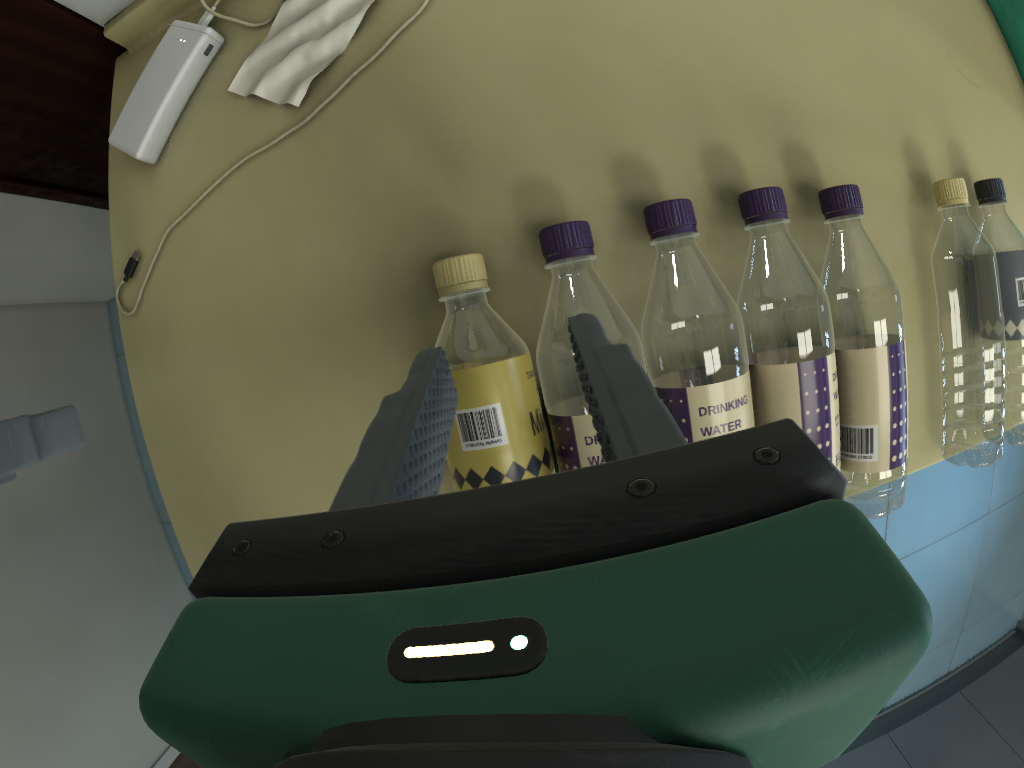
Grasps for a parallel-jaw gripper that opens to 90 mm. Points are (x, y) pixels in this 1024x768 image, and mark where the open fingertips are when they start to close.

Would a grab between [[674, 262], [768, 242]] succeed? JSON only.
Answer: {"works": false, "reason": "slips"}

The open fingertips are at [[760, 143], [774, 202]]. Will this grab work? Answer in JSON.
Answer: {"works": false, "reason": "finger_hits_object"}

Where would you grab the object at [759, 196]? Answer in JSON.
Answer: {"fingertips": [[743, 181], [757, 243]]}

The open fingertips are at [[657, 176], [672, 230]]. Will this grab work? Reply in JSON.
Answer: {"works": false, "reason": "finger_hits_object"}

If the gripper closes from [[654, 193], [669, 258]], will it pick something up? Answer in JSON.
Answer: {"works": true}

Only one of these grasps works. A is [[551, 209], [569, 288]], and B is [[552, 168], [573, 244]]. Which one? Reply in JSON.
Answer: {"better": "A", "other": "finger_hits_object"}

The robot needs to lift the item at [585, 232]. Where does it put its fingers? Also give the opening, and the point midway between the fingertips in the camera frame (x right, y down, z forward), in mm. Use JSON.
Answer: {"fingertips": [[558, 214], [572, 280]], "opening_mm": 43, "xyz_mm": [33, -85, 284]}

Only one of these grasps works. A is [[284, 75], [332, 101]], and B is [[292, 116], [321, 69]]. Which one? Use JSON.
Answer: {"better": "B", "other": "blocked"}

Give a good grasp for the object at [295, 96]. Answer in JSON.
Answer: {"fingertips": [[294, 81], [313, 110]]}

